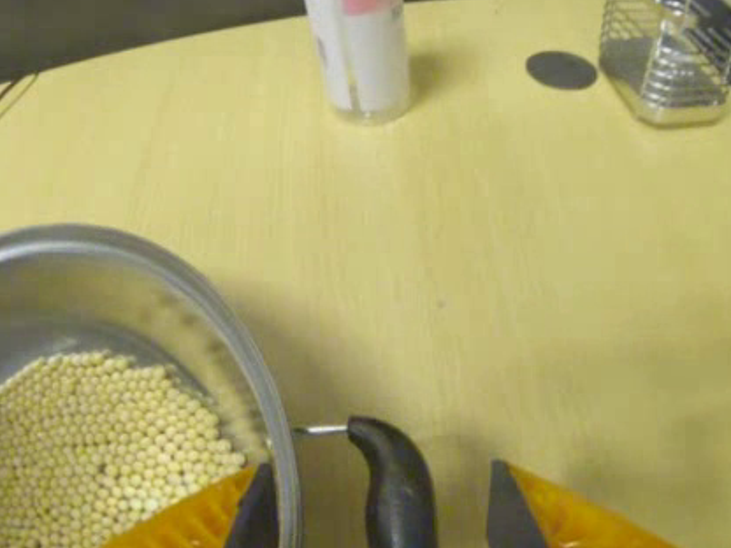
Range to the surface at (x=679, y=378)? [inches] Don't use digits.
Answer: ten inches
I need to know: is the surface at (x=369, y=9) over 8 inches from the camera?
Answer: yes
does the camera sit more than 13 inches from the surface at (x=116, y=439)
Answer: no
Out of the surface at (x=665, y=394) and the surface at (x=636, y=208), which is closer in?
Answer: the surface at (x=665, y=394)
